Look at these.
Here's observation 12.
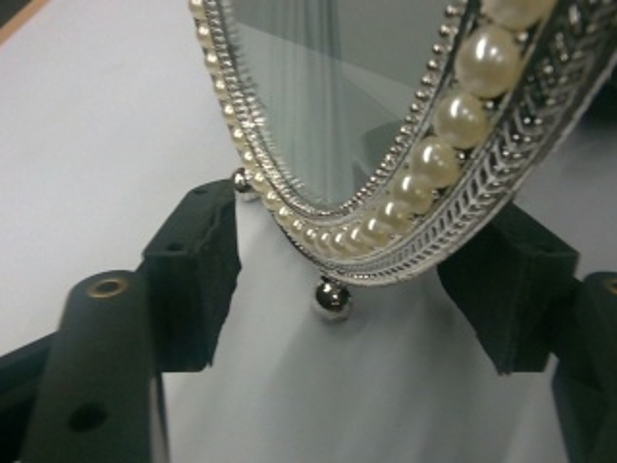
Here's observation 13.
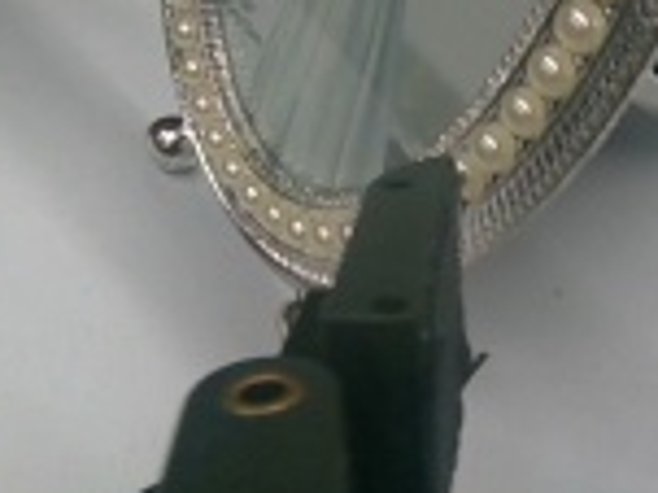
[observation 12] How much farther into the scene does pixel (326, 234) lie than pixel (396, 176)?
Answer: 2.1 centimeters
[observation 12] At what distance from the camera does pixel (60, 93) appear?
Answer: 24.1 centimeters
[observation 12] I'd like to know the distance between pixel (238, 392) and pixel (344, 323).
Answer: 3.6 centimeters
